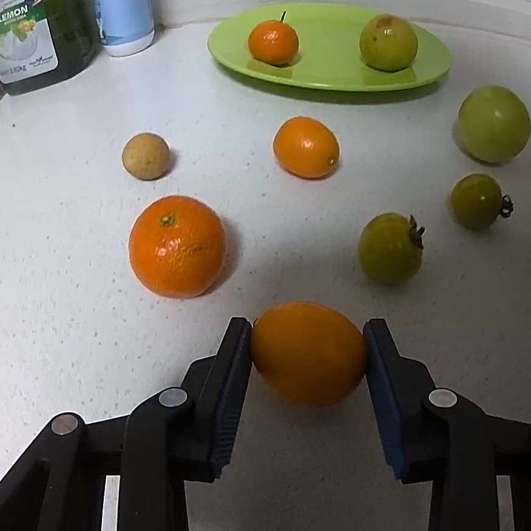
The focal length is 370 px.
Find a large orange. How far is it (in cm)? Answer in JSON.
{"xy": [178, 239], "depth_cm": 13.1}
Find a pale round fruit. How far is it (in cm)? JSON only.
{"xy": [494, 121], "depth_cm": 19.2}
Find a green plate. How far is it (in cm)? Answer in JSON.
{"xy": [329, 28], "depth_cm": 35.1}
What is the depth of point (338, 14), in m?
0.366
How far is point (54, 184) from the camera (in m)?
0.195
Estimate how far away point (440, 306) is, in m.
0.154
